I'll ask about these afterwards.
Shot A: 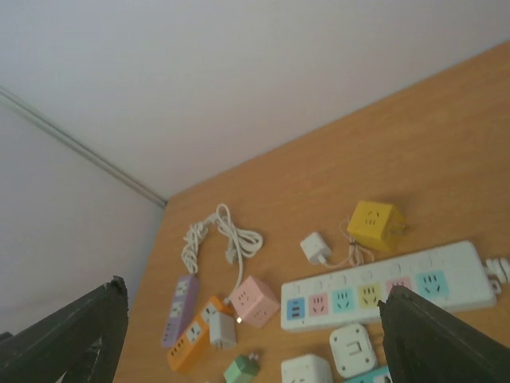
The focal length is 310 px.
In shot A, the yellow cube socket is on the right.
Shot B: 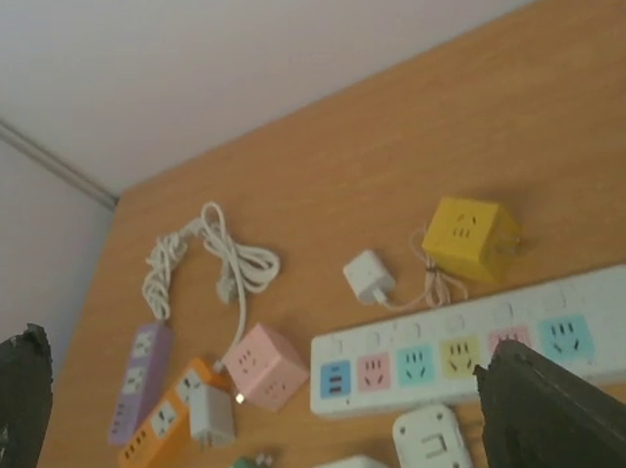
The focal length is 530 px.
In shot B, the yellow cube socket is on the right.
